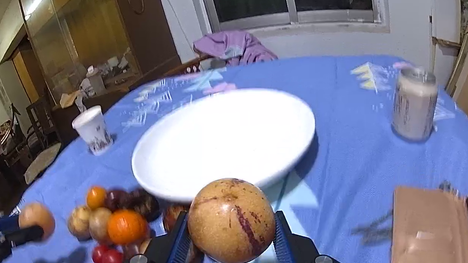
Question: To slide the white paper cup to the nearest side edge of the photo, which way should it move, right or left?
Answer: Left

Question: For someone standing behind the camera and facing the same way, is the white paper cup to their left or right of the larger yellow-brown fruit seen at (231,220)?
Answer: Left

Question: Sorting by position in the frame with the highest in the image listed first, which of the larger yellow-brown fruit seen at (231,220) or the white paper cup comes first?
Answer: The white paper cup

